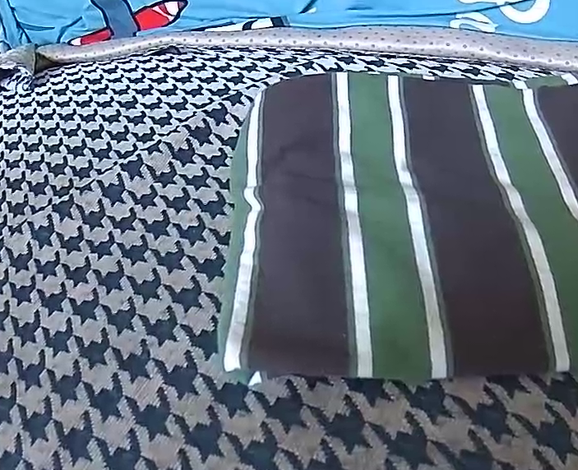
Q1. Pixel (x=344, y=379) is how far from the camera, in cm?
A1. Approximately 23.4 cm.

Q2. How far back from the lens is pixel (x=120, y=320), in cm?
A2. About 28.2 cm.

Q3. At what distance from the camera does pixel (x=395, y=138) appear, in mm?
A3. The camera is 322 mm from pixel (x=395, y=138).

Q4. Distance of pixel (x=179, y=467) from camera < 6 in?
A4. No

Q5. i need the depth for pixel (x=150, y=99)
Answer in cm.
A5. Roughly 47.3 cm.

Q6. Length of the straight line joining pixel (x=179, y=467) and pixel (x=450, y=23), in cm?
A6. About 40.1 cm, straight-line.

